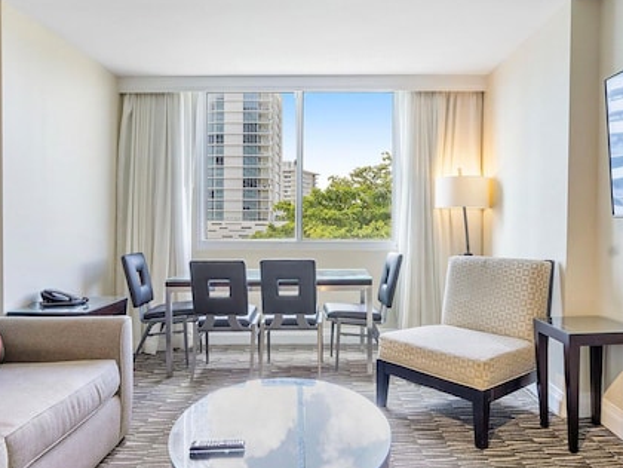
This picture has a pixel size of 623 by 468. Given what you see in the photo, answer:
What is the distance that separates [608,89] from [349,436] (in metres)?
2.17

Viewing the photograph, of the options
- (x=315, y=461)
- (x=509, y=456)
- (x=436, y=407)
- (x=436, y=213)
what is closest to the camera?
(x=315, y=461)

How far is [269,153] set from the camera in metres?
4.87

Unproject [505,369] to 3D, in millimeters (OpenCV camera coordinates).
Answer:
(1037, 720, 2621)

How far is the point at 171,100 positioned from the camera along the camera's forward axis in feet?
15.2

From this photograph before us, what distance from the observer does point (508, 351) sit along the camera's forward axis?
2.68 meters

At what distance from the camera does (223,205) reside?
4886 mm

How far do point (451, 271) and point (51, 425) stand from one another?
8.28 ft

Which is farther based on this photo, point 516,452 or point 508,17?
point 508,17

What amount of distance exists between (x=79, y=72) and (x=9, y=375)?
8.32ft

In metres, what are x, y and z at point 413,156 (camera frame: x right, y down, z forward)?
(0.94, -0.71, 4.54)

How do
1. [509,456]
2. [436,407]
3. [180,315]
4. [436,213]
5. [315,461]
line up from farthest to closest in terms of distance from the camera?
[436,213]
[180,315]
[436,407]
[509,456]
[315,461]

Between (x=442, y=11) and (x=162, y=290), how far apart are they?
3282 millimetres

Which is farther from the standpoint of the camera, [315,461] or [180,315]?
[180,315]

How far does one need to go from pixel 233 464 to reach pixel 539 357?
75.7 inches

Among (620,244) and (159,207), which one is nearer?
(620,244)

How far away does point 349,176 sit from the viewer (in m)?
4.83

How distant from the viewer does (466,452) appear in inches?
98.2

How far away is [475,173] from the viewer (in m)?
4.51

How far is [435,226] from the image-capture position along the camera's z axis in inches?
178

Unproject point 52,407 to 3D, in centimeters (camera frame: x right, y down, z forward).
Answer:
(-97, 65, 191)

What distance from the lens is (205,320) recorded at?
365cm

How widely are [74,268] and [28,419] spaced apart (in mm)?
2255
